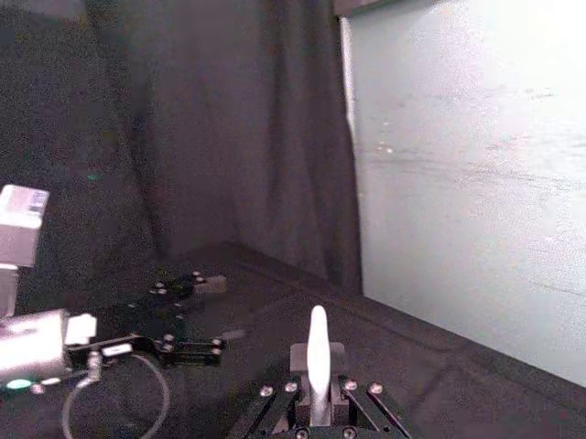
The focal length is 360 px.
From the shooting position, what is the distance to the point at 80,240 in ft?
2.28

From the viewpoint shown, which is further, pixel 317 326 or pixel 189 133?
pixel 189 133

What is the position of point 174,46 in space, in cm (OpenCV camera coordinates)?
(-23.3, -34.3, 70.6)

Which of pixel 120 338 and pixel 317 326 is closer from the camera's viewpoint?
pixel 317 326

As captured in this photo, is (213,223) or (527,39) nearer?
(527,39)

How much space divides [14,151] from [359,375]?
25.57 inches

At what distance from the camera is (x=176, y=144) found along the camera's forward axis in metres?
0.76

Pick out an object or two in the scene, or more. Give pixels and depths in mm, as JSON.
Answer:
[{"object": "spoon handle", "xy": [317, 354], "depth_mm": 141}]

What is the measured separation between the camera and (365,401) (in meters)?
0.12

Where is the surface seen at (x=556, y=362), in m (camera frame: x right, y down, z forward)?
(0.495, 0.268, 0.670)

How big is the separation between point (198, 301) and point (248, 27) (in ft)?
1.85

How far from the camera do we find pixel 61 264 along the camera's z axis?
0.69 m

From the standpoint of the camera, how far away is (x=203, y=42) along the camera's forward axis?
72.8 cm

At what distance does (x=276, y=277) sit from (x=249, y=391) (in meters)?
0.27

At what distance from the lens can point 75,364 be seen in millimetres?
321

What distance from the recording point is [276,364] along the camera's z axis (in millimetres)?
448

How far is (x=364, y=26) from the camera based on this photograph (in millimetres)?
780

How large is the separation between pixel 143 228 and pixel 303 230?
0.38 metres
